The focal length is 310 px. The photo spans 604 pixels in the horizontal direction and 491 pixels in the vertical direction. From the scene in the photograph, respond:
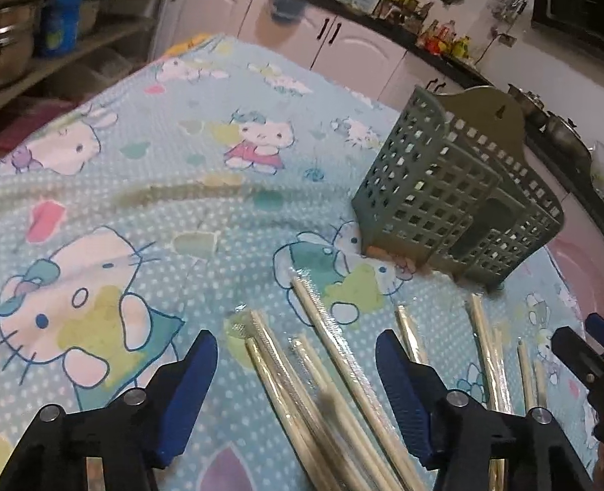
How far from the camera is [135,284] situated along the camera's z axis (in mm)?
140

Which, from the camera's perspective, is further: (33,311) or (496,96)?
(496,96)

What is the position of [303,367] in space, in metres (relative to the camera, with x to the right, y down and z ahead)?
(0.001, 0.062, 0.152)

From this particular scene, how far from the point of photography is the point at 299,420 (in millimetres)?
131

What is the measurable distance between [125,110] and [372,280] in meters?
0.264

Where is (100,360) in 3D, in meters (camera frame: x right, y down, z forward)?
(-0.090, 0.050, 0.110)

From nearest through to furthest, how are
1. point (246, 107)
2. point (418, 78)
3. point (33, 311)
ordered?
1. point (33, 311)
2. point (246, 107)
3. point (418, 78)

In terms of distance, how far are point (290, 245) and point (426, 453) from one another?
15.9cm

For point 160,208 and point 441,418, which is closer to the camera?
point 441,418

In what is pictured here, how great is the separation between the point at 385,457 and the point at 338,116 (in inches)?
16.12

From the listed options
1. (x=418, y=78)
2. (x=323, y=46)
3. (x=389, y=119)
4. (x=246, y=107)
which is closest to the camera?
(x=246, y=107)

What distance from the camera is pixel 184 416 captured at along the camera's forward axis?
77mm

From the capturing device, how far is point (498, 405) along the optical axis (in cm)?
18.2

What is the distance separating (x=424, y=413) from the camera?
0.228 ft

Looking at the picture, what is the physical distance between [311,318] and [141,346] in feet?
0.312

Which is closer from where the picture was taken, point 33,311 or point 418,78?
point 33,311

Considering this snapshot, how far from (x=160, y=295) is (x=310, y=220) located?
0.122m

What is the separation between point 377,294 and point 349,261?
3.1 cm

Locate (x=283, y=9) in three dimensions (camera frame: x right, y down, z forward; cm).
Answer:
(-7.7, -110.4, 114.6)

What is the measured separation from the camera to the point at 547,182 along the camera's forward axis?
0.584 metres

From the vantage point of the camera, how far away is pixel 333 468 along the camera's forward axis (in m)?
0.120

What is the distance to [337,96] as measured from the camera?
0.488 meters

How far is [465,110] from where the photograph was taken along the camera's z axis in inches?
8.71
